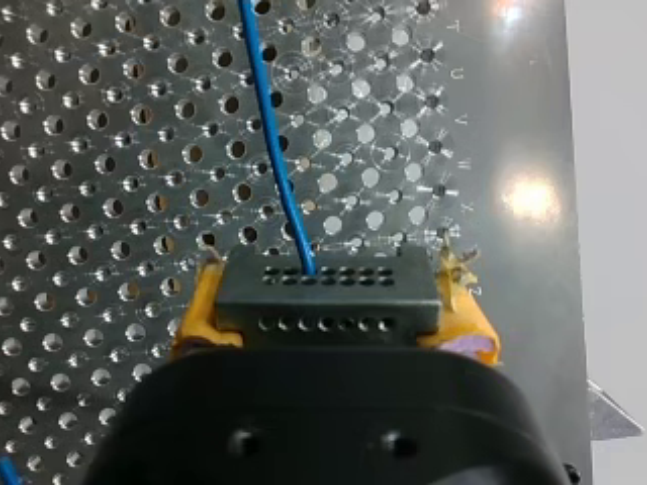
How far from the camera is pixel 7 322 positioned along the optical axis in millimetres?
299

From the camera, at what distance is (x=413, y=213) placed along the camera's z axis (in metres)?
0.29

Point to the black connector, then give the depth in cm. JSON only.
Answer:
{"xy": [324, 298], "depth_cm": 11.4}

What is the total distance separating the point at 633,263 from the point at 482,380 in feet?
0.85

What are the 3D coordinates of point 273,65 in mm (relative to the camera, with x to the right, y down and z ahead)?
(-23, -82, 284)

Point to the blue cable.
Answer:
(273, 130)

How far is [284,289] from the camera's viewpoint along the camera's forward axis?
0.12 metres

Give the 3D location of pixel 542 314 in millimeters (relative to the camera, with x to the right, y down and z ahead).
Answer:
(109, 36, 301)

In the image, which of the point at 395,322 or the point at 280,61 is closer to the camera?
the point at 395,322

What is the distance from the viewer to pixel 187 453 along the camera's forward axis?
72 mm

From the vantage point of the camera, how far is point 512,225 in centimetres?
29.6

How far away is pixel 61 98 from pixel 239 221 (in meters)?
0.10

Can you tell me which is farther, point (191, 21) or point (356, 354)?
point (191, 21)

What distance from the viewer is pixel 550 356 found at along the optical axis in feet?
1.00

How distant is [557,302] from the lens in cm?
30.0

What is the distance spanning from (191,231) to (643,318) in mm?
232

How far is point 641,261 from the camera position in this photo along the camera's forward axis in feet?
1.00

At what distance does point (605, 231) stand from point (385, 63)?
0.14m
